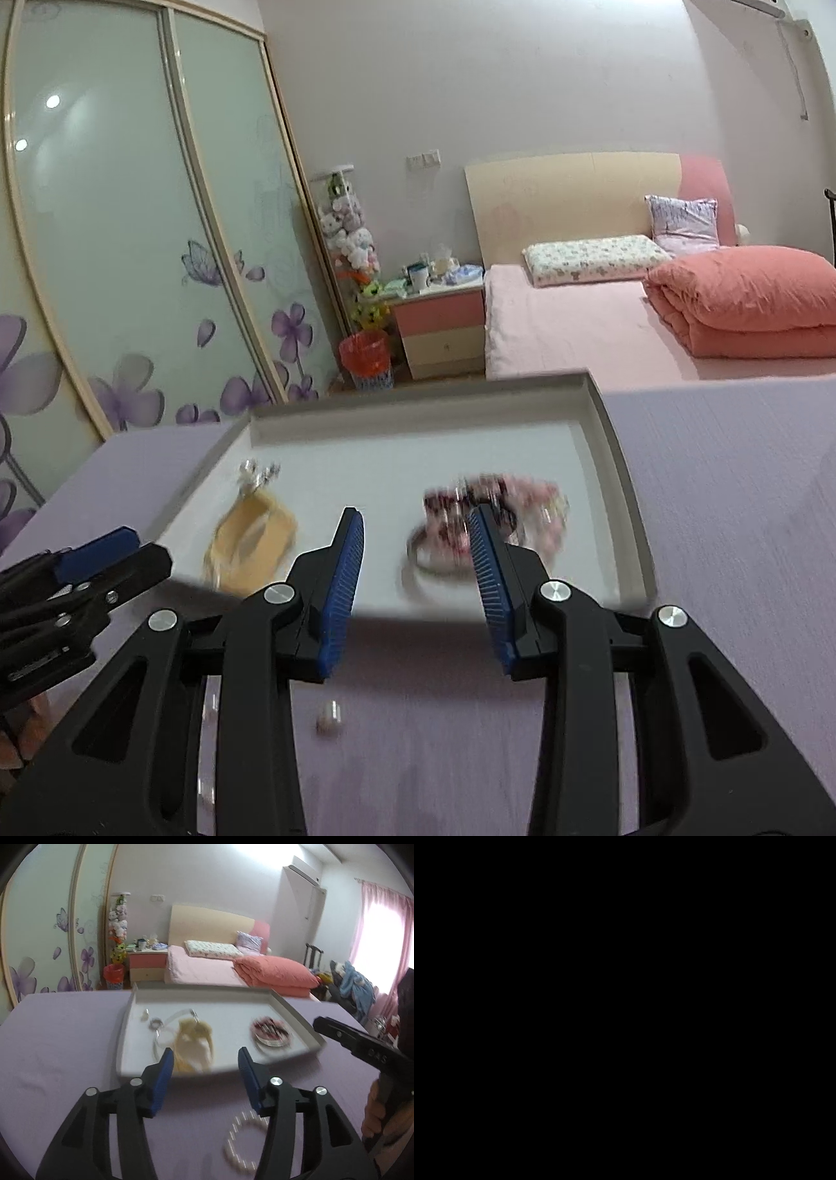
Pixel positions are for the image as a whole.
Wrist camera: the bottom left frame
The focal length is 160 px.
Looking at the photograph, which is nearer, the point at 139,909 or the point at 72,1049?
the point at 72,1049

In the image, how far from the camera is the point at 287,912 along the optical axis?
79.53 inches

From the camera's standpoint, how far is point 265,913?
6.510ft

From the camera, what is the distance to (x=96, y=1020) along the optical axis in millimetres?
230

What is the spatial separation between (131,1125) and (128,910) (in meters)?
2.216

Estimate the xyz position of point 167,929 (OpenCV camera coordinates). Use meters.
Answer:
(-0.516, -1.095, 1.824)

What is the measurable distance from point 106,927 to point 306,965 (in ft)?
10.206

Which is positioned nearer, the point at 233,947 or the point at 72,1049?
the point at 72,1049

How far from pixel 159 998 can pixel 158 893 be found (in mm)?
1972

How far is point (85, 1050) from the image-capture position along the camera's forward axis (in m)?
0.174

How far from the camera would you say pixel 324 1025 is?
142mm

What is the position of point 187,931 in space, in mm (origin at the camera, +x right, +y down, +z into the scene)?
(-247, -1056, 1858)

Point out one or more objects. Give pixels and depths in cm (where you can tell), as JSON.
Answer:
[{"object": "cream watch", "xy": [193, 1046], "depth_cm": 22.5}, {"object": "thin wire hoop", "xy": [165, 1025]}, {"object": "white pearl bracelet", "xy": [243, 1141]}, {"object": "white tray", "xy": [124, 1035], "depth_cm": 18.6}]

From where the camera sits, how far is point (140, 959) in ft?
5.402

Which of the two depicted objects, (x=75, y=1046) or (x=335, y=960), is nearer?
(x=75, y=1046)

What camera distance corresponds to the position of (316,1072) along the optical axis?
0.208 metres

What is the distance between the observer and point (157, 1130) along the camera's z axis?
119 millimetres

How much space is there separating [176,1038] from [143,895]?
83.07 inches
